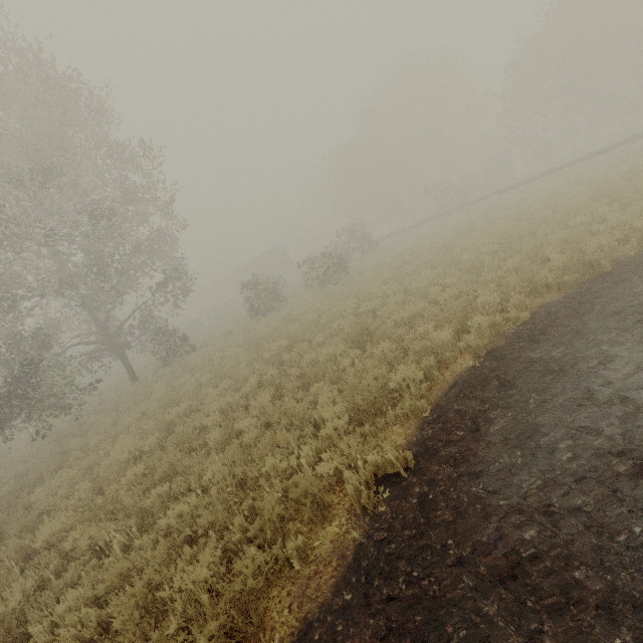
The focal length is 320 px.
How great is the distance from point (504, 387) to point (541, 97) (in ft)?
106

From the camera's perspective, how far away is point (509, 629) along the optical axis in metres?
2.51

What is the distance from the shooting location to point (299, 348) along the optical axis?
996 cm

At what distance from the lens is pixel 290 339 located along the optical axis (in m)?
12.0

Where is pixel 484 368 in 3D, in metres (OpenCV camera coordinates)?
(2.94, 0.84, 5.79)

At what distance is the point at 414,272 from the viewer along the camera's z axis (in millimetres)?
13914

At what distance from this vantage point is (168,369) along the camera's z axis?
17859 mm

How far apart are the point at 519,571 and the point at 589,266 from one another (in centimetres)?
713

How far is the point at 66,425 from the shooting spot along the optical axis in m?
18.0

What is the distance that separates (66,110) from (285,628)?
19.9m

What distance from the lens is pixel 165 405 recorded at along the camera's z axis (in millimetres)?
10766

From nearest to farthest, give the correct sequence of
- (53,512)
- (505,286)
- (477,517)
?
(477,517), (505,286), (53,512)

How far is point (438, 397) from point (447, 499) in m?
2.08

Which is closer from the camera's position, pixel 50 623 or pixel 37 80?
pixel 50 623

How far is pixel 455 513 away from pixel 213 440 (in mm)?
5294

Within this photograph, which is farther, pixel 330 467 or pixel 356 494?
pixel 330 467

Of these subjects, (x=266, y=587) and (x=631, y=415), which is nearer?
(x=266, y=587)

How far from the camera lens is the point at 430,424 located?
16.6ft

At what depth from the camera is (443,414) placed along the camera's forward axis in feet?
16.9

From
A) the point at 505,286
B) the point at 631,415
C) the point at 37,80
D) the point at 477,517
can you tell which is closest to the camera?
the point at 477,517

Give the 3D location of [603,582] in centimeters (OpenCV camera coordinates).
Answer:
(221, 205, 252)
